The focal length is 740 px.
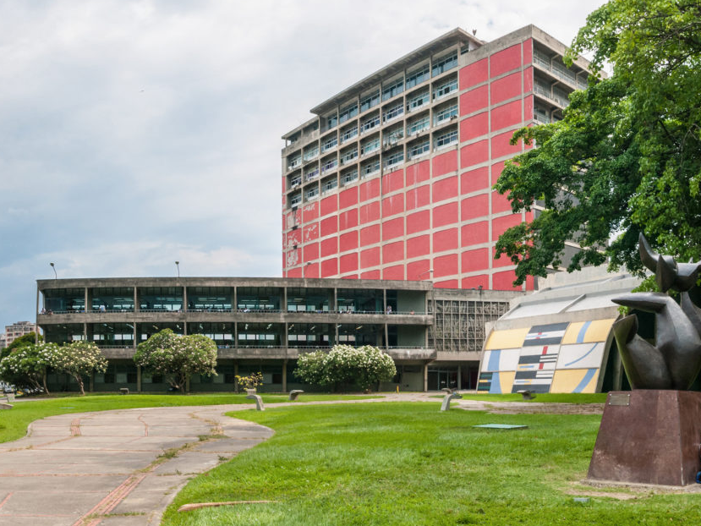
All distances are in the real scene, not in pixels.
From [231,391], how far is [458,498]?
65.7m

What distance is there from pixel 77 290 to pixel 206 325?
14.4 metres

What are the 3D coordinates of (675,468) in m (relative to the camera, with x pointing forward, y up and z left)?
(10.56, -2.85, -4.50)

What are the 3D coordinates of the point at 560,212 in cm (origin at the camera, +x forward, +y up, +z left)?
(3079, 206, -855)

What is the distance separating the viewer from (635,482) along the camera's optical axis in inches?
427

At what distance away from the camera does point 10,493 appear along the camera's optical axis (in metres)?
10.2

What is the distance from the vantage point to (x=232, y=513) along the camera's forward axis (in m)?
8.42

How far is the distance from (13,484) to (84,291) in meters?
67.7

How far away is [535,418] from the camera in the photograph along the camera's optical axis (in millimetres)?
24137

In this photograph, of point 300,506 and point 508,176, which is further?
point 508,176

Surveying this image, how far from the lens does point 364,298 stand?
78.4 meters

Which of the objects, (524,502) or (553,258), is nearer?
(524,502)

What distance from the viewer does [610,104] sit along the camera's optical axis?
2833 centimetres

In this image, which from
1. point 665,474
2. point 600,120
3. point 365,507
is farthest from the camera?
point 600,120

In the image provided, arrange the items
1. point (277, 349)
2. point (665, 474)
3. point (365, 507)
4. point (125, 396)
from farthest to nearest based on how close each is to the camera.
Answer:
1. point (277, 349)
2. point (125, 396)
3. point (665, 474)
4. point (365, 507)

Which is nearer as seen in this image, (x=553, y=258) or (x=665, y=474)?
(x=665, y=474)

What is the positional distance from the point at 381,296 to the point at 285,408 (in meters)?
44.1

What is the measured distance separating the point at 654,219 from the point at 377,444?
1313 centimetres

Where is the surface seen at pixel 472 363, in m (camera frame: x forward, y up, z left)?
(78.92, -10.58, -12.78)

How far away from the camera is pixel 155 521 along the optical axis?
8.62 m

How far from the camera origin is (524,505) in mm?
9029

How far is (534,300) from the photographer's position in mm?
58442

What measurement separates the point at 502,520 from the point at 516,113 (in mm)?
73423
